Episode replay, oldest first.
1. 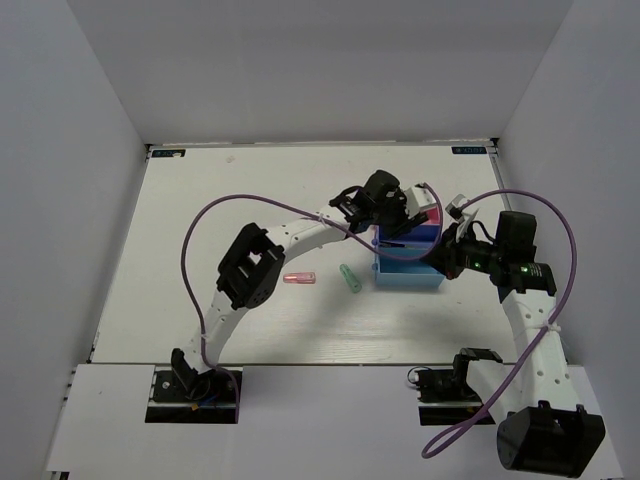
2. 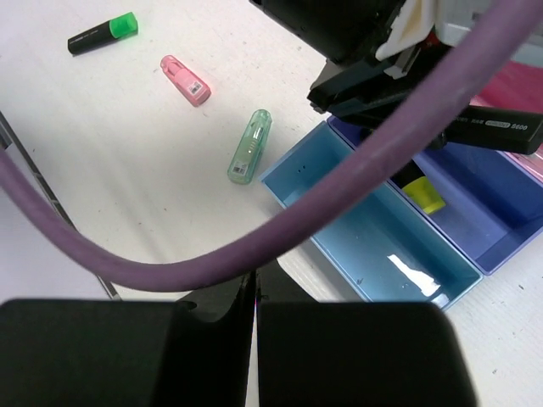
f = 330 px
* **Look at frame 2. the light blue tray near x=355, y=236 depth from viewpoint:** 0.32 meters
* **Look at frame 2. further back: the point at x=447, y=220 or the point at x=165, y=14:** The point at x=165, y=14
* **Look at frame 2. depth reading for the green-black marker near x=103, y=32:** 0.44 meters
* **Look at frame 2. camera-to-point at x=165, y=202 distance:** 0.38 meters
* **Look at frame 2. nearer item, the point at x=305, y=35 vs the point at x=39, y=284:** The point at x=305, y=35
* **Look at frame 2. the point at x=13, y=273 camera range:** 0.40 meters
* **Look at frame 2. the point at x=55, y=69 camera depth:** 0.47 meters
